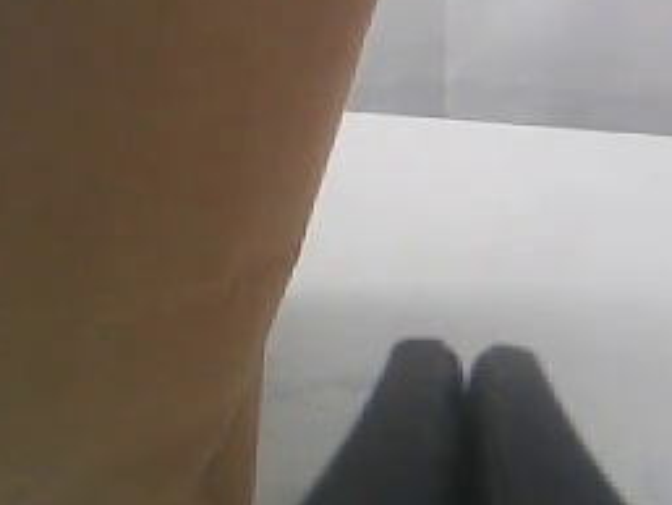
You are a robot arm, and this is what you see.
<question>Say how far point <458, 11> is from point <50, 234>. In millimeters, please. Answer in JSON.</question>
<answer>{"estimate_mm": 489}</answer>
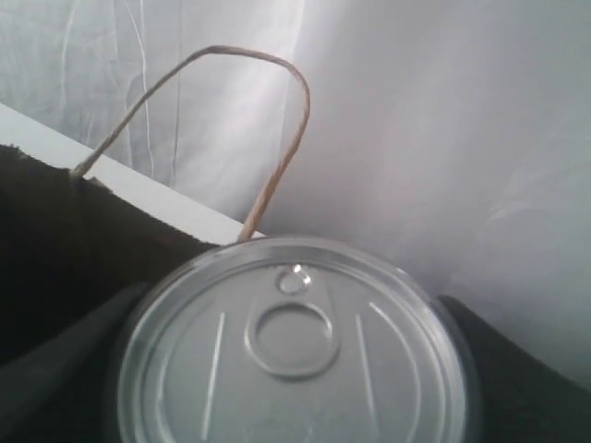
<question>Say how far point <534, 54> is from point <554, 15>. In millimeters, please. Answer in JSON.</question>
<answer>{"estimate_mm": 33}</answer>
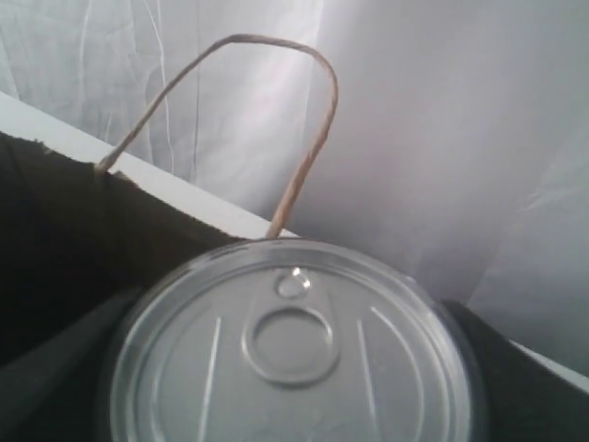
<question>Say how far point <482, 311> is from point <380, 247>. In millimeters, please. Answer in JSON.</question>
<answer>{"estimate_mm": 140}</answer>
